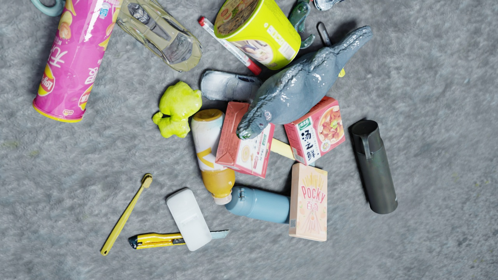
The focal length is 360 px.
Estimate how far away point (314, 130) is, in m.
0.717
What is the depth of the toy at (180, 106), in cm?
62.5
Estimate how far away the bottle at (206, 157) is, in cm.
68.1
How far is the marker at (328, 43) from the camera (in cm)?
71.2
